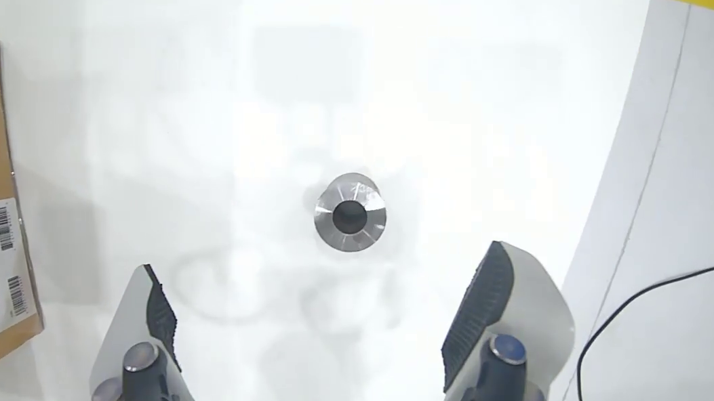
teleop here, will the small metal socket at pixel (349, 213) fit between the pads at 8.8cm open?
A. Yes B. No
A. Yes
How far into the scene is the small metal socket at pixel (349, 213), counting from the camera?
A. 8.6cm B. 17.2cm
B. 17.2cm
